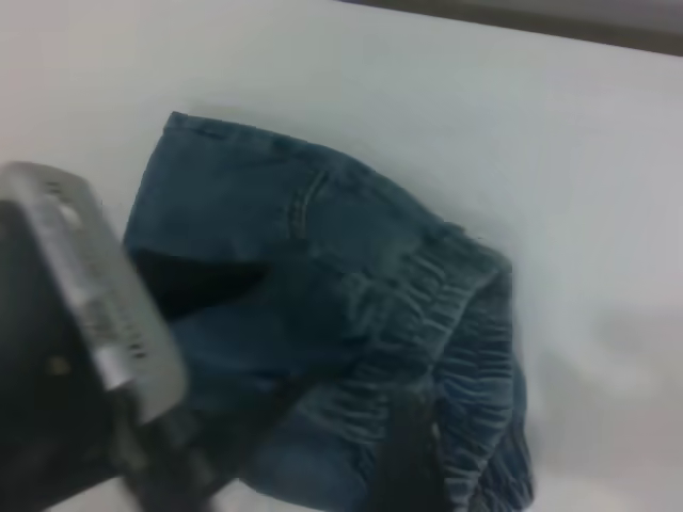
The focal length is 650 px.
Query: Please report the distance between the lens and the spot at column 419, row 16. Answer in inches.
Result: The camera is 17.9 inches from the spot at column 419, row 16.
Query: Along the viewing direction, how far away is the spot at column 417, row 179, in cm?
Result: 43.4 centimetres.
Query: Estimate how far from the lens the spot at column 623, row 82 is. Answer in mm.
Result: 409 millimetres from the camera.
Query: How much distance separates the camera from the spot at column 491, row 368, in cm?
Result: 38.8 centimetres.
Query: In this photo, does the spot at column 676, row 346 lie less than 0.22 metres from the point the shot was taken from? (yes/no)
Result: No.
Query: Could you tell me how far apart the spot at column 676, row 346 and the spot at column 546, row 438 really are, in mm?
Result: Approximately 91 millimetres.
